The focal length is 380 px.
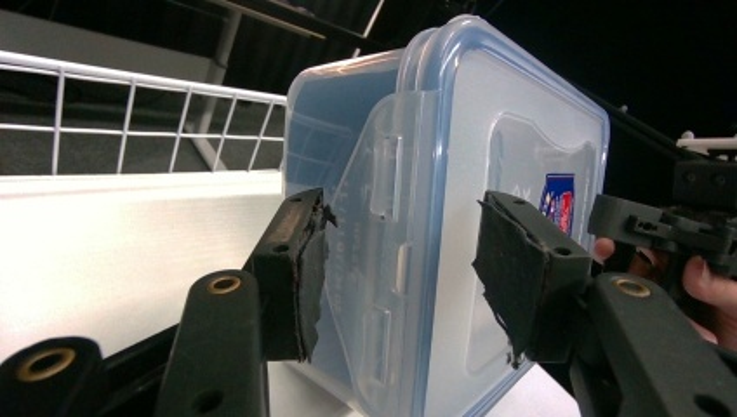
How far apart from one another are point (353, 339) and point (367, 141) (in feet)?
0.207

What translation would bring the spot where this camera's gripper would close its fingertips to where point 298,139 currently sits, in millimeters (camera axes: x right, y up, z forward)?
(-37, 28, 33)

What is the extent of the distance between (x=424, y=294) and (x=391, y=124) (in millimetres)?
44

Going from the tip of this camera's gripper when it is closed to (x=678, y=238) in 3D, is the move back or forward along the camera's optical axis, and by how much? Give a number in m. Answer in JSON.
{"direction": "forward", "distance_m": 0.095}

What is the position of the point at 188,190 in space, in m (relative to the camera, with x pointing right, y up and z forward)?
(-0.101, 0.010, 0.211)

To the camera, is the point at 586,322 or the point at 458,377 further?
the point at 458,377

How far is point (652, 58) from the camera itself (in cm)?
110.2

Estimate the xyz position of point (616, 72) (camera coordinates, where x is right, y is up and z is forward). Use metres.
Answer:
(0.760, 0.421, 1.150)

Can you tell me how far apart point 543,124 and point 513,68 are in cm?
5.3

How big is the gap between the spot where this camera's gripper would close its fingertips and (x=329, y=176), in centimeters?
3.1

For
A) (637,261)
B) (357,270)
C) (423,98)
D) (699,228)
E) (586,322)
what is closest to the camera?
(586,322)

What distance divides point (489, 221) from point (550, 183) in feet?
0.386

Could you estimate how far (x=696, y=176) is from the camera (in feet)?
0.836

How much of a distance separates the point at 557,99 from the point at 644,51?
1.250m

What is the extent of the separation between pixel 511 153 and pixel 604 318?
0.101m

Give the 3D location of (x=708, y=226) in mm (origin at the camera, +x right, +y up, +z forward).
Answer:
(192, -10, 212)

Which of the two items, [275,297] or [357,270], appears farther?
[357,270]

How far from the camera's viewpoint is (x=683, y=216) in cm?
24.0

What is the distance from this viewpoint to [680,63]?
1.068 metres

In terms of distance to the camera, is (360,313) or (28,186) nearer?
(360,313)

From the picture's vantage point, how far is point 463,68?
98 mm

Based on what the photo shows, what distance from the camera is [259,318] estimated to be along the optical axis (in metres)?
0.060

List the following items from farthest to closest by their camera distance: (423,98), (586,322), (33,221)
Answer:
(33,221), (423,98), (586,322)

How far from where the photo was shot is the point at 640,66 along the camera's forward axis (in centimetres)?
111.6

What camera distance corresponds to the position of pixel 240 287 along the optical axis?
6.6cm

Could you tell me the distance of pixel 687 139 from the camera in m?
0.263

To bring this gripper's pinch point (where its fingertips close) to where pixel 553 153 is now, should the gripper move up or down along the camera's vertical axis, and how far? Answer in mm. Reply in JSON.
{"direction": "up", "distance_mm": 30}
